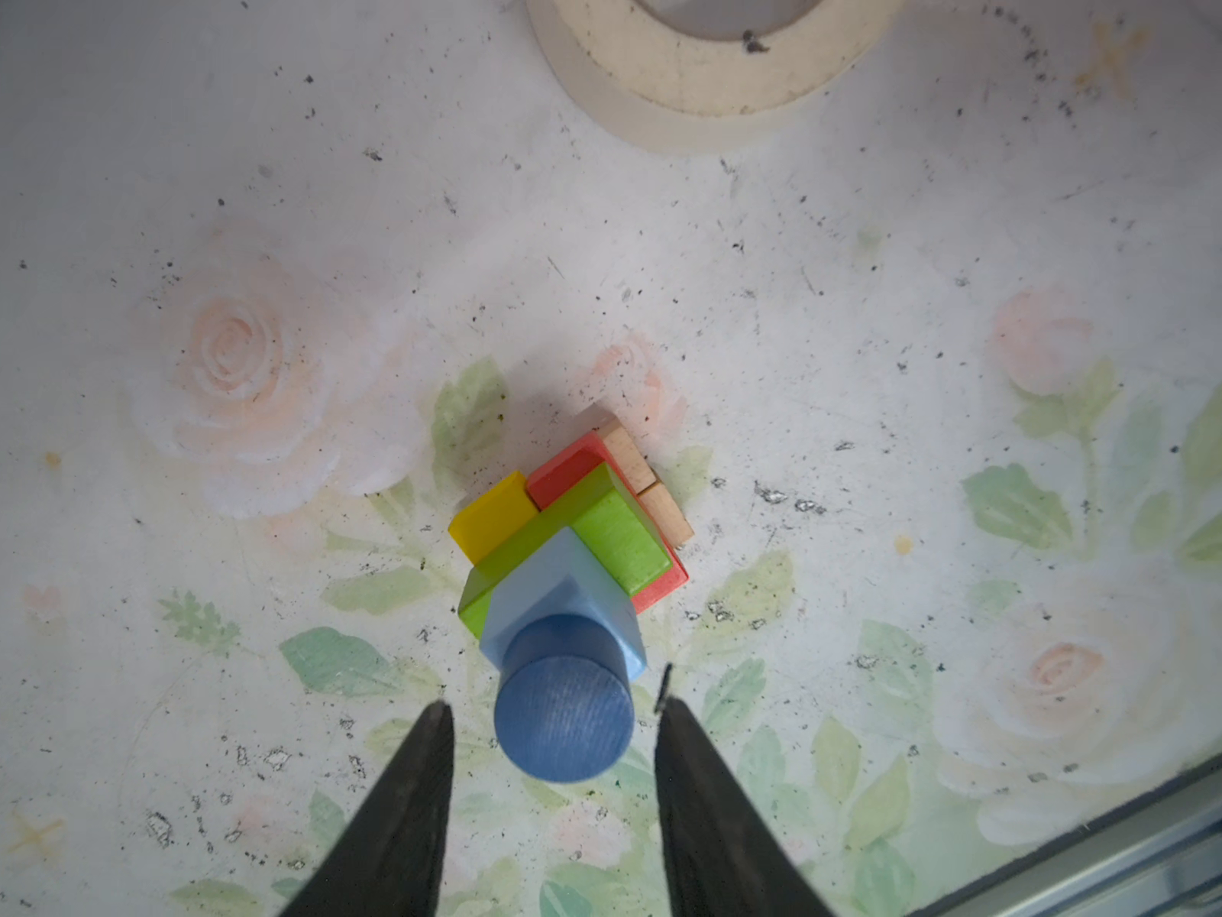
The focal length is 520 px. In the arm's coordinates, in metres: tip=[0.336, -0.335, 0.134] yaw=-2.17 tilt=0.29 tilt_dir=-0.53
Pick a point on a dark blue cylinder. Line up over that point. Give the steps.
Dark blue cylinder: pixel (564, 719)
Where the gripper would land: (553, 687)
Error right in the image ≈ 0.003 m
Error up in the image ≈ -0.008 m
Image right, in the arm's axes = (cos(yaw), sin(yaw)) = (cos(-2.17), sin(-2.17)) = (-0.564, -0.826)
Image up, in the arm's axes = (-sin(yaw), cos(yaw)) = (0.826, -0.564)
Move = error right × image right + error up × image up = 0.003 × (-0.564, -0.826) + (-0.008) × (0.826, -0.564) = (-0.008, 0.002) m
Goal = tip + move = (0.336, -0.335) + (-0.008, 0.002) = (0.328, -0.333) m
Distance to move = √((-0.008)² + 0.002²) = 0.008 m
Lined up before the move (within 0.02 m)? 0.008 < 0.02, so yes
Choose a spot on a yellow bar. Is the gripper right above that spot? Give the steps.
Yellow bar: pixel (488, 516)
Where the gripper would land: (553, 687)
Error right in the image ≈ -0.023 m
Error up in the image ≈ 0.011 m
Image right, in the arm's axes = (cos(yaw), sin(yaw)) = (cos(-2.17), sin(-2.17)) = (-0.564, -0.826)
Image up, in the arm's axes = (-sin(yaw), cos(yaw)) = (0.826, -0.564)
Move = error right × image right + error up × image up = -0.023 × (-0.564, -0.826) + 0.011 × (0.826, -0.564) = (0.022, 0.013) m
Goal = tip + move = (0.336, -0.335) + (0.022, 0.013) = (0.358, -0.322) m
Distance to move = √(0.022² + 0.013²) = 0.026 m
Lined up (within 0.02 m)? 0.026 ≥ 0.02, so no
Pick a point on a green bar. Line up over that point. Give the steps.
Green bar: pixel (615, 528)
Where the gripper would land: (553, 687)
Error right in the image ≈ 0.018 m
Error up in the image ≈ 0.017 m
Image right, in the arm's axes = (cos(yaw), sin(yaw)) = (cos(-2.17), sin(-2.17)) = (-0.564, -0.826)
Image up, in the arm's axes = (-sin(yaw), cos(yaw)) = (0.826, -0.564)
Move = error right × image right + error up × image up = 0.018 × (-0.564, -0.826) + 0.017 × (0.826, -0.564) = (0.004, -0.024) m
Goal = tip + move = (0.336, -0.335) + (0.004, -0.024) = (0.340, -0.359) m
Distance to move = √(0.004² + (-0.024)²) = 0.024 m
Lined up before the move (within 0.02 m)? 0.024 ≥ 0.02, so no
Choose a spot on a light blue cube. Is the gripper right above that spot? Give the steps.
Light blue cube: pixel (560, 587)
Where the gripper would land: (553, 687)
Error right in the image ≈ 0.003 m
Error up in the image ≈ 0.014 m
Image right, in the arm's axes = (cos(yaw), sin(yaw)) = (cos(-2.17), sin(-2.17)) = (-0.564, -0.826)
Image up, in the arm's axes = (-sin(yaw), cos(yaw)) = (0.826, -0.564)
Move = error right × image right + error up × image up = 0.003 × (-0.564, -0.826) + 0.014 × (0.826, -0.564) = (0.010, -0.010) m
Goal = tip + move = (0.336, -0.335) + (0.010, -0.010) = (0.346, -0.345) m
Distance to move = √(0.010² + (-0.010)²) = 0.014 m
Lined up (within 0.02 m)? 0.014 < 0.02, so yes
